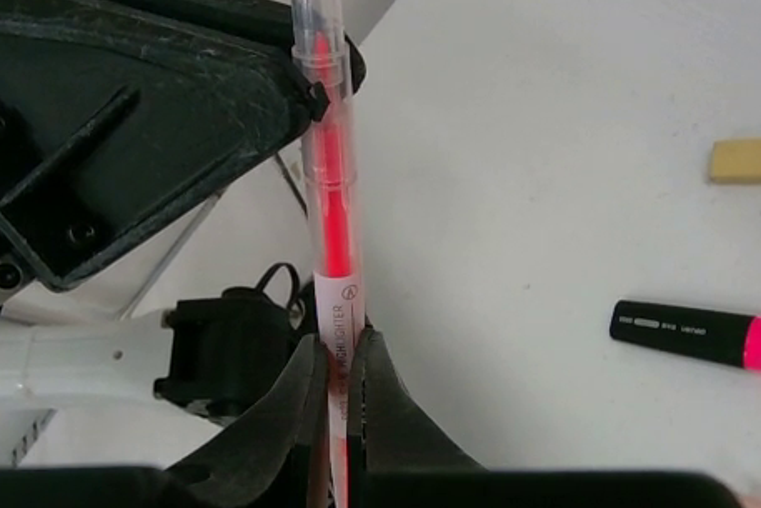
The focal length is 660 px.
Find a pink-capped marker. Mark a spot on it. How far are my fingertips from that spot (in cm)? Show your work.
Where the fingertips would meet: pixel (348, 346), depth ≈ 14.9 cm
Pink-capped marker: pixel (743, 340), depth ≈ 31.9 cm
Ahead = object depth − fingertip depth = 31.9 − 14.9 = 17.0 cm
Right of the fingertips ≈ 18.7 cm
Down from the fingertips ≈ 2.0 cm
Straight-line distance = √(ahead² + right² + down²) = √(17.0² + 18.7² + 2.0²) = 25.4 cm
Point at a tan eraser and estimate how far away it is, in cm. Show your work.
Pixel: (740, 160)
Edges: (746, 140), (746, 184)
Apparent size = 184 − 140 = 44 px
True size ≈ 2.4 cm
Distance from the camera = focal length × true size / apparent size = 660 × 2.4 / 44 = 36.0 cm
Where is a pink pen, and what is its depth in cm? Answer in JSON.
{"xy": [322, 52], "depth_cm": 11.0}
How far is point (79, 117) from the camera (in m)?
0.133
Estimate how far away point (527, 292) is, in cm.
43.1
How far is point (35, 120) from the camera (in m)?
0.141
